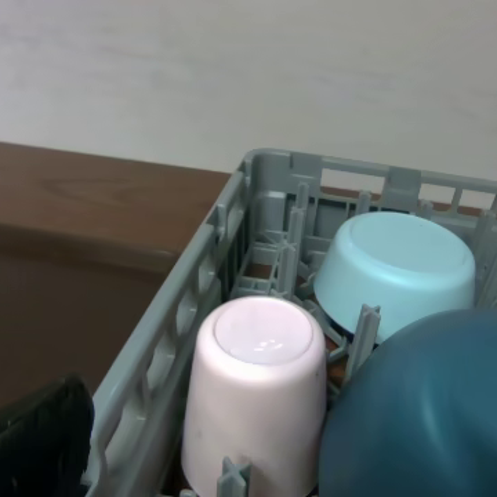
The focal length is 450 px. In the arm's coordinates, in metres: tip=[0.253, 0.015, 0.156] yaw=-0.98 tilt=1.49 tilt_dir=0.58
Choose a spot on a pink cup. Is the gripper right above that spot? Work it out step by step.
Pink cup: pixel (257, 391)
Where the gripper would land: below the image
Offset right in the image ~ -0.014 m
Offset up in the image ~ 0.062 m
Image right, in the arm's axes = (cos(yaw), sin(yaw)) = (cos(-0.98), sin(-0.98)) = (0.557, -0.830)
Image up, in the arm's axes = (-sin(yaw), cos(yaw)) = (0.830, 0.557)
Move = offset right * image right + offset up * image up = -0.014 * (0.557, -0.830) + 0.062 * (0.830, 0.557) = (0.044, 0.046) m
Goal = tip + move = (0.253, 0.015) + (0.044, 0.046) = (0.297, 0.061) m
Distance to move = sqrt(0.044**2 + 0.046**2) = 0.064 m
Lined up (within 0.02 m)? 0.064 >= 0.02, so no
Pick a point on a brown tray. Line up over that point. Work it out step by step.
Brown tray: pixel (6, 305)
Where the gripper would land: below the image
Offset right in the image ~ -0.217 m
Offset up in the image ~ 0.208 m
Image right, in the arm's axes = (cos(yaw), sin(yaw)) = (cos(-0.98), sin(-0.98)) = (0.557, -0.830)
Image up, in the arm's axes = (-sin(yaw), cos(yaw)) = (0.830, 0.557)
Move = offset right * image right + offset up * image up = -0.217 * (0.557, -0.830) + 0.208 * (0.830, 0.557) = (0.052, 0.296) m
Goal = tip + move = (0.253, 0.015) + (0.052, 0.296) = (0.305, 0.311) m
Distance to move = sqrt(0.052**2 + 0.296**2) = 0.301 m
Lined up before the move (within 0.02 m)? 0.301 >= 0.02, so no
